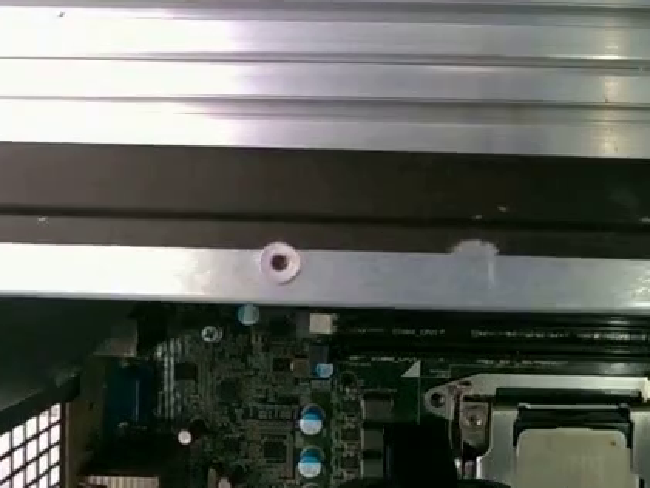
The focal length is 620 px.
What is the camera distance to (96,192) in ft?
0.24

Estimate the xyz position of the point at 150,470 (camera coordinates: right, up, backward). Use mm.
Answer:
(-55, -72, -206)

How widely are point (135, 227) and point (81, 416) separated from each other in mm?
150

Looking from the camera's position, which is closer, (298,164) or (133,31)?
(298,164)

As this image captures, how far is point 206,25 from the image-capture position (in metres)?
0.25

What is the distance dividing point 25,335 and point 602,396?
7.20 inches

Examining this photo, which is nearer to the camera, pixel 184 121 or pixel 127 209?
pixel 127 209

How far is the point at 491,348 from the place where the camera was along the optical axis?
217 mm

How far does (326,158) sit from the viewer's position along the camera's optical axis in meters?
0.07

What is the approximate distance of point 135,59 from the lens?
9.95 inches

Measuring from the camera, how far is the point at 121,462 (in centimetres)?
20.9

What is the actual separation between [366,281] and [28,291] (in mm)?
41

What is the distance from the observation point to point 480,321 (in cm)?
21.6

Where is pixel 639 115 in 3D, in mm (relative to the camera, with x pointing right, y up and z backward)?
(130, 53, -239)

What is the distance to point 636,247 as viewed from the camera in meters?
0.07

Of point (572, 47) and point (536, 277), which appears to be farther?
point (572, 47)

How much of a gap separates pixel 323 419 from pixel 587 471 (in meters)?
0.09

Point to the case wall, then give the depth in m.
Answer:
(383,187), 0.071 m
